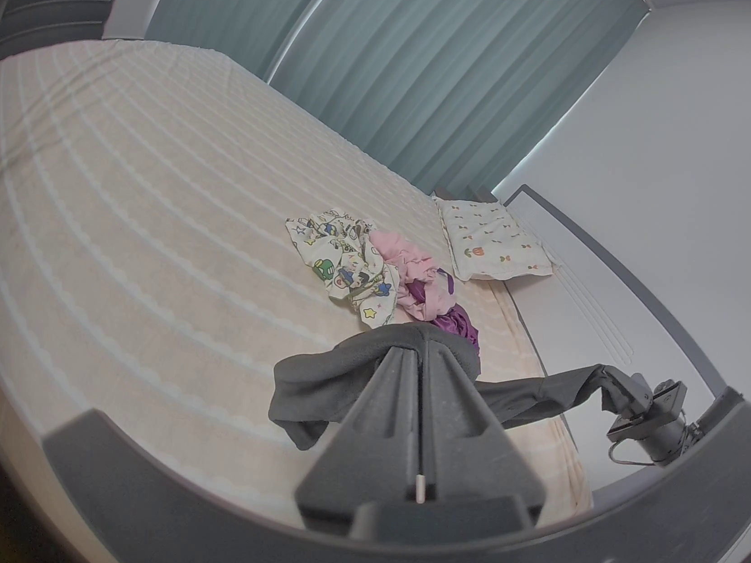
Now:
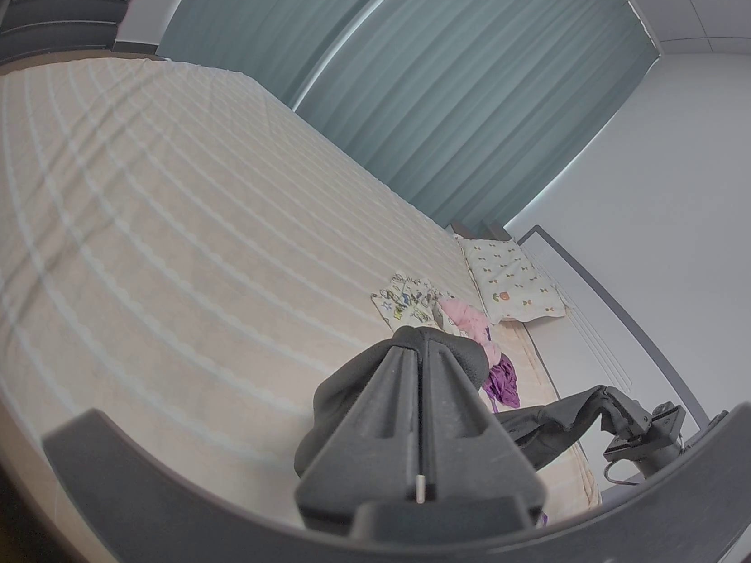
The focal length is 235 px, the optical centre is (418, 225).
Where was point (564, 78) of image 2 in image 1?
[546, 31]
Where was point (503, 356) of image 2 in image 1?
[456, 306]
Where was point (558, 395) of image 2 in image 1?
[544, 367]
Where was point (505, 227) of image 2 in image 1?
[493, 191]
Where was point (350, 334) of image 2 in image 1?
[242, 246]
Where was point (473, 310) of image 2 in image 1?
[411, 243]
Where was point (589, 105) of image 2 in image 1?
[576, 59]
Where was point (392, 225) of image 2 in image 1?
[349, 174]
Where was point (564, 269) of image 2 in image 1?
[551, 225]
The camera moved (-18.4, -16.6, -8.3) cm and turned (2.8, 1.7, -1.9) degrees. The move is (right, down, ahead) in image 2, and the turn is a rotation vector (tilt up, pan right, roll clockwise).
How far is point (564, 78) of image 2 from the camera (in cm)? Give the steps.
In image 1: (546, 31)
Lens distortion: too large to triangulate
Depth ≈ 136.8 cm
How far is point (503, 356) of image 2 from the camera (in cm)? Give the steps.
In image 1: (456, 306)
Lens distortion: too large to triangulate
Depth ≈ 61.8 cm
